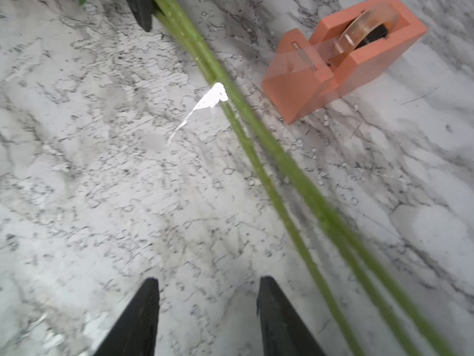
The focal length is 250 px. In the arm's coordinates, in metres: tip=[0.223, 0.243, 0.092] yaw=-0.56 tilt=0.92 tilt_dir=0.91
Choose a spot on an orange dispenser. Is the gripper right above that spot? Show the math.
Orange dispenser: at (315, 70)
Where the gripper would land: (196, 288)
Error right in the image ~ 0.074 m
Error up in the image ~ 0.128 m
Image right, in the arm's axes = (cos(yaw), sin(yaw)) = (cos(-0.56), sin(-0.56)) = (0.847, -0.531)
Image up, in the arm's axes = (-sin(yaw), cos(yaw)) = (0.531, 0.847)
Move = error right * image right + error up * image up = 0.074 * (0.847, -0.531) + 0.128 * (0.531, 0.847) = (0.131, 0.069) m
New position = tip + move = (0.223, 0.243) + (0.131, 0.069) = (0.354, 0.312) m
Distance to move = sqrt(0.131**2 + 0.069**2) = 0.148 m
Lined up (within 0.02 m)? 0.148 >= 0.02, so no
